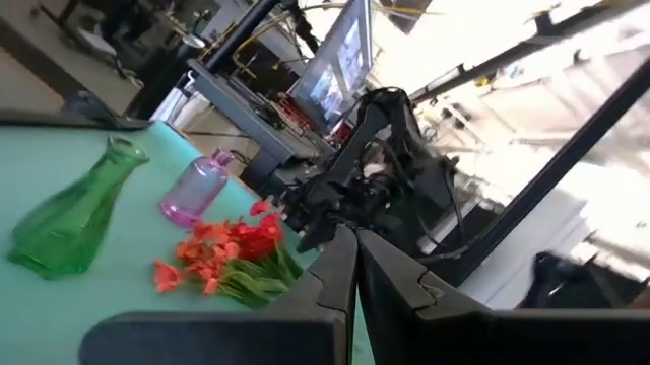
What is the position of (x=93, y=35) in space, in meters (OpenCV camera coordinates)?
(-2.597, -1.662, 3.610)

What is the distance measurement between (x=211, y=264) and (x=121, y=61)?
429.1 centimetres

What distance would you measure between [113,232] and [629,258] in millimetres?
4469

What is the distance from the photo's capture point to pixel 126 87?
133.18 inches

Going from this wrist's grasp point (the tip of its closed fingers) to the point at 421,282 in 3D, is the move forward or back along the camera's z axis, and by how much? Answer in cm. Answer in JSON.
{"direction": "back", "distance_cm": 4.1}

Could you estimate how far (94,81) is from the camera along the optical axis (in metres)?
2.965

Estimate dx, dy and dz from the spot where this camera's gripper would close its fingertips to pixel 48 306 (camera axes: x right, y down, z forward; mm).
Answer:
(-232, 77, 149)

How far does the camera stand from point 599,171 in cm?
346.2

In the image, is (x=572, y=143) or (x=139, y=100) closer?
(x=572, y=143)

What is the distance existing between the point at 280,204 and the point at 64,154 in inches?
19.89

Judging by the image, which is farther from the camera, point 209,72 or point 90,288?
point 209,72

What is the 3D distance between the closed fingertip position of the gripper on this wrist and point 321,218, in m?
0.401

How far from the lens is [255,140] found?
101.6cm

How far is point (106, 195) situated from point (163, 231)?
0.575 ft

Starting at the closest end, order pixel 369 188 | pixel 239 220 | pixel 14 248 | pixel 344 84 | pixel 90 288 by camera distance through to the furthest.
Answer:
pixel 14 248 < pixel 90 288 < pixel 369 188 < pixel 239 220 < pixel 344 84

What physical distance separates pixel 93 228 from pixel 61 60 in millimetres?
3480

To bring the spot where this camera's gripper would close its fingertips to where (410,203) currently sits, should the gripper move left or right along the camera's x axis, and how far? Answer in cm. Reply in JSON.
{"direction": "right", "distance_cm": 11.3}

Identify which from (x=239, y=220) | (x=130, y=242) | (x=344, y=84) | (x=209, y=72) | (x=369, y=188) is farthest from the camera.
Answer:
(x=344, y=84)

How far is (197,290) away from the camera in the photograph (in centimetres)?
39.8

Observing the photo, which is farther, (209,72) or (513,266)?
(513,266)

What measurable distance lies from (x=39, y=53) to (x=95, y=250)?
3381 millimetres

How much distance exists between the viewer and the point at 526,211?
712 millimetres

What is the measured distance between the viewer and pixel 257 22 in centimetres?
104.9

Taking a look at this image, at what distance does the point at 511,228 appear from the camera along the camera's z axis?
28.35 inches

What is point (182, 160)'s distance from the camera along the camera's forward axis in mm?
684

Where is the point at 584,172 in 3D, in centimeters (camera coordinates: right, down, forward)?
(275.9, -13.6, 350.0)

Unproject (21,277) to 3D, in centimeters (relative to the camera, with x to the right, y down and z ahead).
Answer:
(-24.7, 7.4, 26.3)
